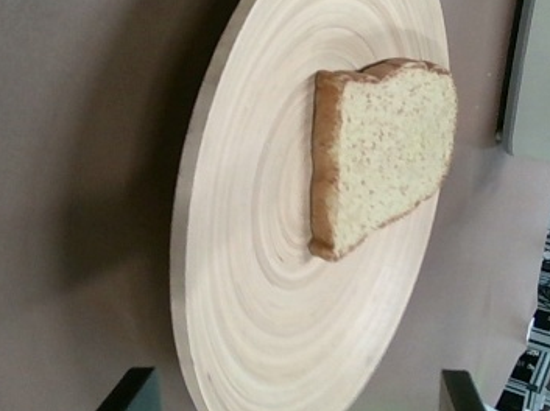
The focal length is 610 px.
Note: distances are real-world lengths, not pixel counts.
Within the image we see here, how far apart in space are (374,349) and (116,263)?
0.236 metres

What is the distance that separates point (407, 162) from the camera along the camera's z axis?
409mm

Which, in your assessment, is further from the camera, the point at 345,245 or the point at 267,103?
the point at 345,245

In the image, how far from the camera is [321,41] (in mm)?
330

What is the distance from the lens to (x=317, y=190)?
0.362 m

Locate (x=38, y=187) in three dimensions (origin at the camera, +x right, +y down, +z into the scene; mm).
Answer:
(-85, -7, 227)

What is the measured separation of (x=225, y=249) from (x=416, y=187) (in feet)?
0.621

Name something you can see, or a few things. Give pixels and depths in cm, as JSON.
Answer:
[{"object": "toast", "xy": [380, 151], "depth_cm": 38.3}, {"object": "plate", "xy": [262, 291], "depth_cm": 33.6}]

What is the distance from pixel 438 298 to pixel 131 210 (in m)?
0.525

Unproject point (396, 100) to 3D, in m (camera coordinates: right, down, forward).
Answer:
(0.078, -0.067, 0.378)

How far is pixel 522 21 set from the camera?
0.734 meters

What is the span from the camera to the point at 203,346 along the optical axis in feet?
0.863

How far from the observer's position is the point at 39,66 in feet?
0.709

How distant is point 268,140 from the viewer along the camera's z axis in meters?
0.315

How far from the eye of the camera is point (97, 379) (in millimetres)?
273

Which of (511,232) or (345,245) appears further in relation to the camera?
(511,232)

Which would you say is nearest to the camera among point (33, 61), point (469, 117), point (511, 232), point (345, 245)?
point (33, 61)

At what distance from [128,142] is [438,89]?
0.237 metres
